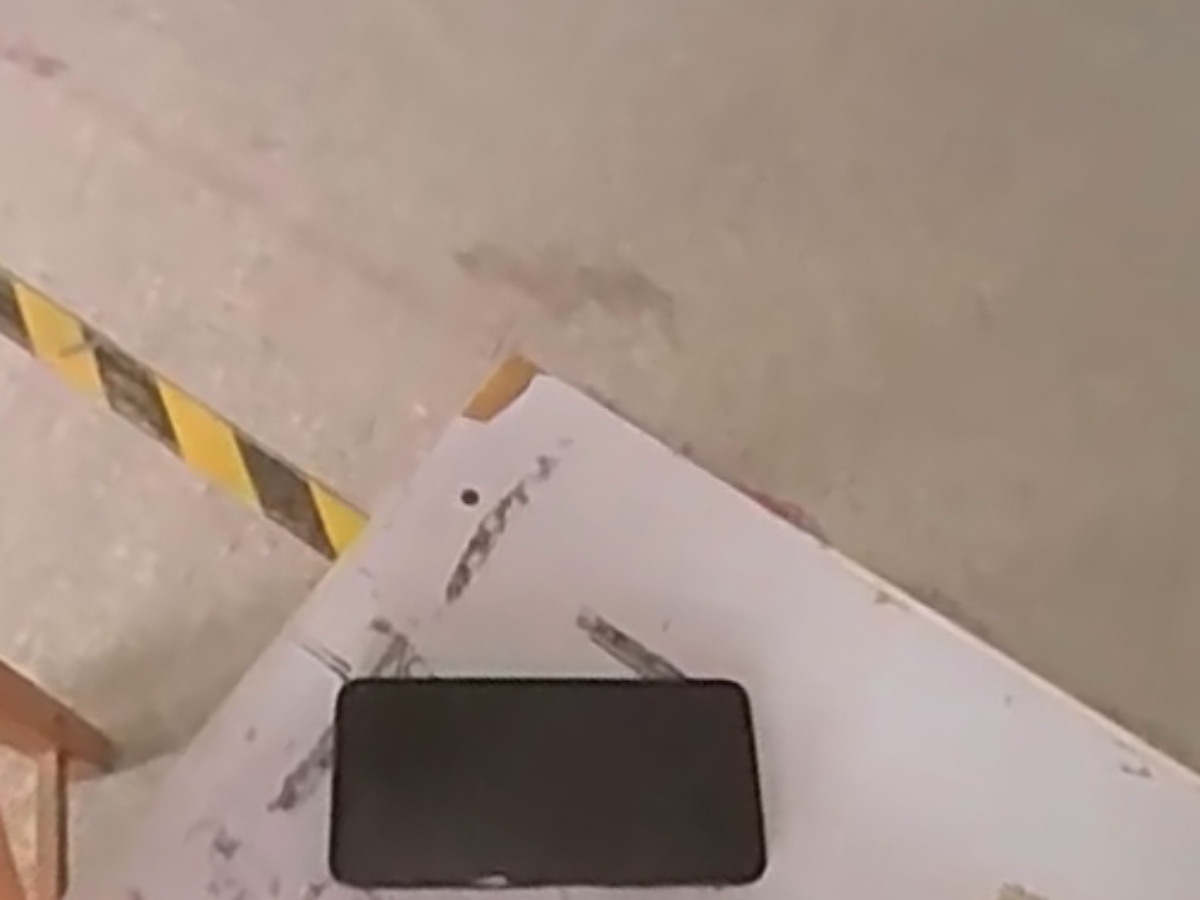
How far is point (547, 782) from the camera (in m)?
0.575
